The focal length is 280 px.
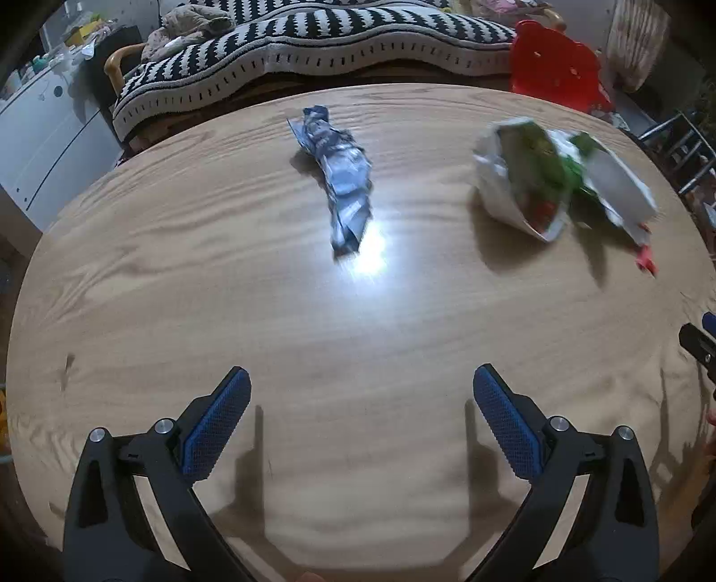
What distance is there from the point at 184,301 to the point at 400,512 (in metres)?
0.17

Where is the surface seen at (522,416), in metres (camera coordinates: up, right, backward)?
(-0.040, 0.052, -0.070)

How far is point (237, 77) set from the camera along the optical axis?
56.1 cm

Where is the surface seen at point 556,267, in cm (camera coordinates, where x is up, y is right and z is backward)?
(1.5, 13.2, -15.1)

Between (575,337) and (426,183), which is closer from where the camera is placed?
(575,337)

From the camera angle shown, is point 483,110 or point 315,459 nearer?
point 315,459

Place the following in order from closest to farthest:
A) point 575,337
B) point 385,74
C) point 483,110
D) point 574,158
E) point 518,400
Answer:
point 518,400 < point 575,337 < point 574,158 < point 483,110 < point 385,74

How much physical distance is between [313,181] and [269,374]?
13.5cm

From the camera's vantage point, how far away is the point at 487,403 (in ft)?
0.31

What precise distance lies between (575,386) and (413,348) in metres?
0.10

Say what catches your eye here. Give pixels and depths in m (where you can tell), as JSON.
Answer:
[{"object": "round wooden table", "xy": [224, 314], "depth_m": 0.145}, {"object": "striped cushioned bench", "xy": [313, 49]}, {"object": "crumpled blue-grey wrapper", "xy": [343, 179], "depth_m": 0.157}]

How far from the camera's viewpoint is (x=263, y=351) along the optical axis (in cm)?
13.6

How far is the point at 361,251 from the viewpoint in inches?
6.26

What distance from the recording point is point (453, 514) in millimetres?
96

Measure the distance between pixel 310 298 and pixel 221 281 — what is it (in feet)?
0.20

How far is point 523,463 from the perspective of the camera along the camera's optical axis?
5.9 centimetres

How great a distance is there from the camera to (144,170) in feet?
0.74

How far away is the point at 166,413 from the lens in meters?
0.12
